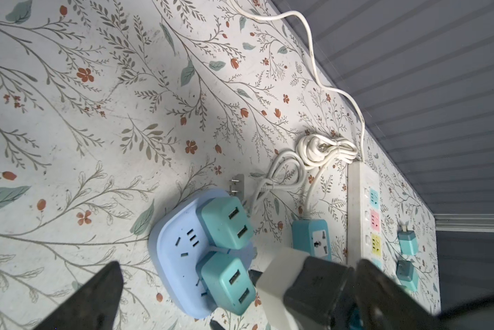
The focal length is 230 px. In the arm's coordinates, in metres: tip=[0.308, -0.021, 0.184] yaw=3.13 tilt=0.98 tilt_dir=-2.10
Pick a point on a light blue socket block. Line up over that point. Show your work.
Light blue socket block: at (220, 269)
Spot straight below the gripper: (128, 249)
Error right in the picture ≈ 0.060 m
Error up in the picture ≈ -0.013 m
Picture right, in the arm's axes = (cos(yaw), sin(yaw)) = (cos(3.13), sin(3.13)) = (-1.000, 0.012)
Picture up, in the arm's axes = (-sin(yaw), cos(yaw)) = (-0.012, -1.000)
Move = error right * picture right + error up * picture up = 0.060 * (-1.000, 0.012) + (-0.013) * (-0.012, -1.000) = (-0.060, 0.014) m
Target = tip + move = (0.308, -0.021) + (-0.060, 0.014) = (0.248, -0.007) m
Length of the move = sqrt((-0.060)^2 + 0.014^2) = 0.062 m
Lined up before the move (within 0.02 m)? 0.062 >= 0.02, so no
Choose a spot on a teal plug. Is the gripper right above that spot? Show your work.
Teal plug: at (222, 214)
Spot straight below the gripper: (128, 249)
Error right in the picture ≈ 0.057 m
Error up in the picture ≈ 0.029 m
Picture right, in the arm's axes = (cos(yaw), sin(yaw)) = (cos(3.13), sin(3.13)) = (-1.000, 0.012)
Picture up, in the arm's axes = (-sin(yaw), cos(yaw)) = (-0.012, -1.000)
Move = error right * picture right + error up * picture up = 0.057 * (-1.000, 0.012) + 0.029 * (-0.012, -1.000) = (-0.057, -0.028) m
Target = tip + move = (0.308, -0.021) + (-0.057, -0.028) = (0.251, -0.049) m
Length of the move = sqrt((-0.057)^2 + (-0.028)^2) = 0.064 m
Lined up (within 0.02 m)? 0.064 >= 0.02, so no
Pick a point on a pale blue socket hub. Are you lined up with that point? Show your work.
Pale blue socket hub: at (169, 241)
Spot straight below the gripper: (128, 249)
Error right in the picture ≈ 0.028 m
Error up in the picture ≈ 0.006 m
Picture right, in the arm's axes = (cos(yaw), sin(yaw)) = (cos(3.13), sin(3.13)) = (-1.000, 0.012)
Picture up, in the arm's axes = (-sin(yaw), cos(yaw)) = (-0.012, -1.000)
Move = error right * picture right + error up * picture up = 0.028 * (-1.000, 0.012) + 0.006 * (-0.012, -1.000) = (-0.028, -0.006) m
Target = tip + move = (0.308, -0.021) + (-0.028, -0.006) = (0.280, -0.027) m
Length of the move = sqrt((-0.028)^2 + (-0.006)^2) = 0.029 m
Lined up (within 0.02 m)? 0.029 >= 0.02, so no
